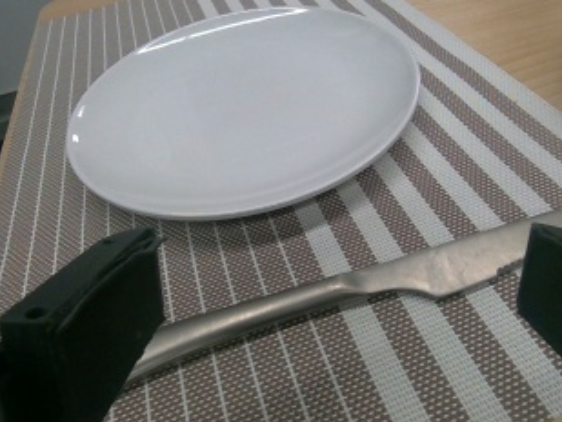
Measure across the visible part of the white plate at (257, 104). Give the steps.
True size ≈ 19.0 cm
Edge pixels: (70, 157), (418, 70)
Size in pixels = √((418 - 70)² + (157 - 70)²) = 359 px
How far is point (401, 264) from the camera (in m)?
0.158
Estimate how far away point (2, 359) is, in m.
0.061
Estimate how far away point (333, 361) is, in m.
0.138
